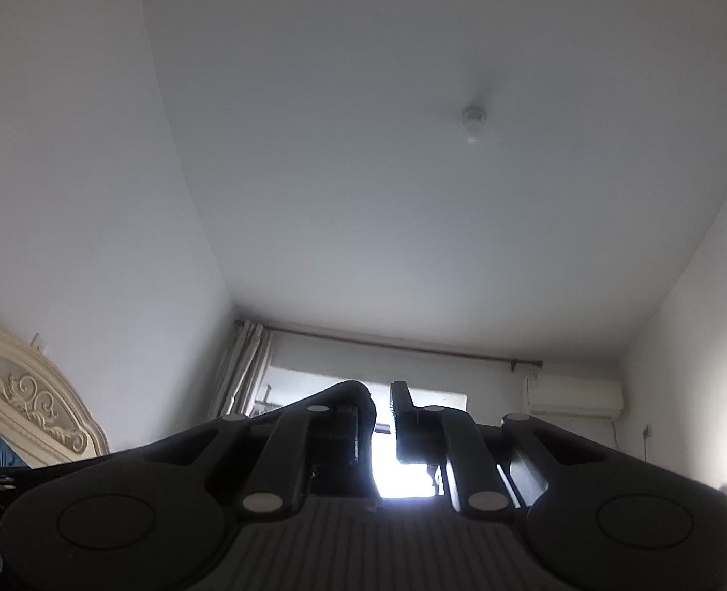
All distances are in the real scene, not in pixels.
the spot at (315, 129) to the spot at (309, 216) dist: 0.54 m
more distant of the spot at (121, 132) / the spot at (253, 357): the spot at (253, 357)
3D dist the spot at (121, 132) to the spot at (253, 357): 1.78 m
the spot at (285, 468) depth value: 0.07 m
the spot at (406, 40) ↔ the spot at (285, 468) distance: 1.67 m
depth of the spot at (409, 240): 2.13 m
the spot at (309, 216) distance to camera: 2.13 m
